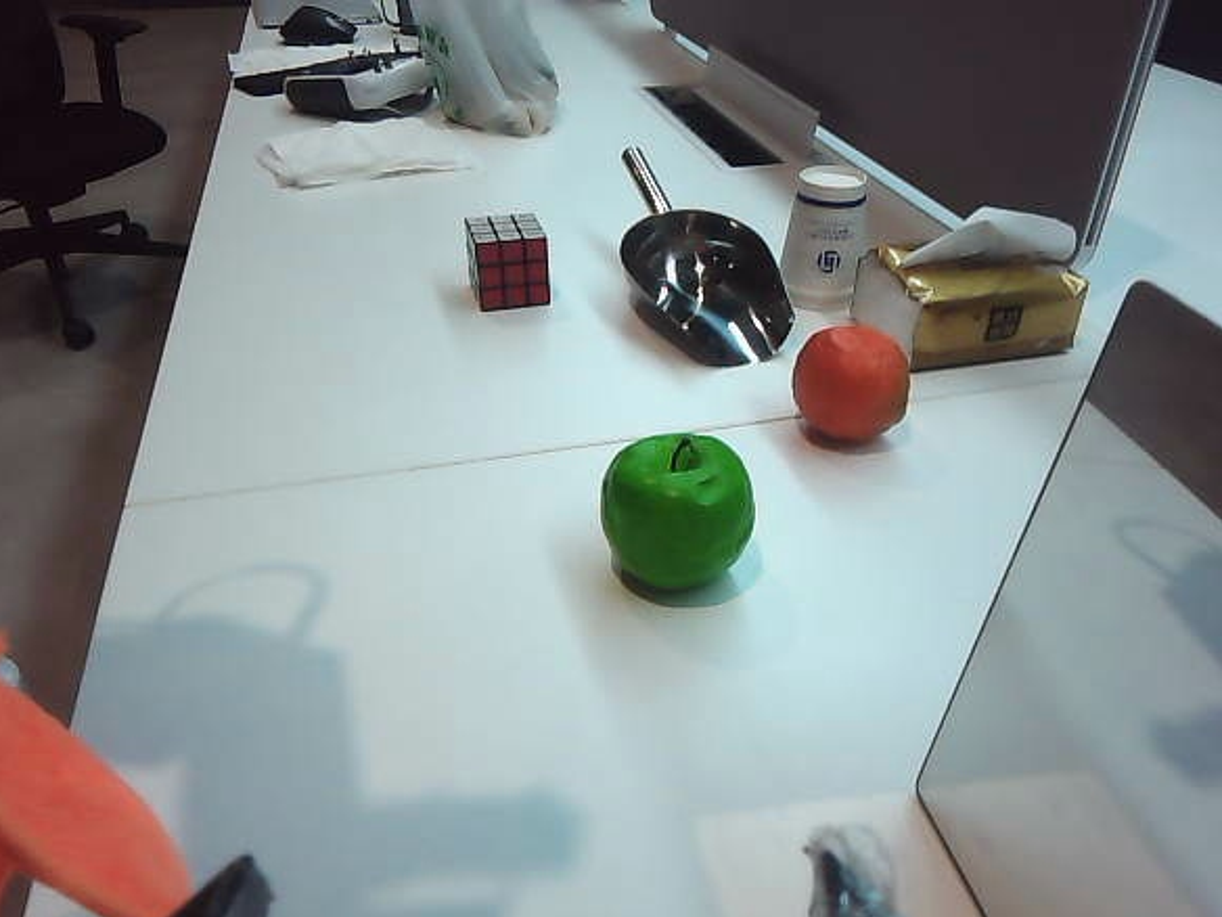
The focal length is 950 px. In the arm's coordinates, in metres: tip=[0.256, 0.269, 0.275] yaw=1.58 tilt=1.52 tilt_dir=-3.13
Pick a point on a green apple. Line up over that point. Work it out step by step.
Green apple: at (679, 513)
Spot straight below the gripper: below the image
Offset right in the image ≈ 0.033 m
Offset up in the image ≈ 0.316 m
Image right, in the arm's axes = (cos(yaw), sin(yaw)) = (cos(1.58), sin(1.58)) = (-0.009, 1.000)
Image up, in the arm's axes = (-sin(yaw), cos(yaw)) = (-1.000, -0.009)
Move = offset right × image right + offset up × image up = 0.033 × (-0.009, 1.000) + 0.316 × (-1.000, -0.009) = (-0.316, 0.030) m
New position = tip + move = (0.256, 0.269) + (-0.316, 0.030) = (-0.060, 0.299) m
Length of the move = √((-0.316)² + 0.030²) = 0.317 m
Already lined up (within 0.02 m)? 0.317 ≥ 0.02, so no
